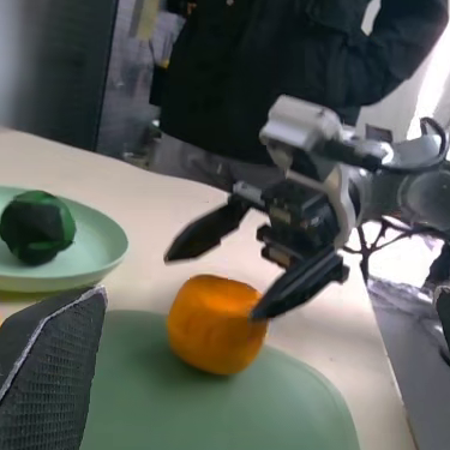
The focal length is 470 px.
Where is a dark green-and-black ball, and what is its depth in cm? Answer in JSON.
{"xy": [37, 225], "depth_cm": 38.0}
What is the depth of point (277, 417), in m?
0.307
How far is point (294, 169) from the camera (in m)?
0.325
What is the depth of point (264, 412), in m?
0.308
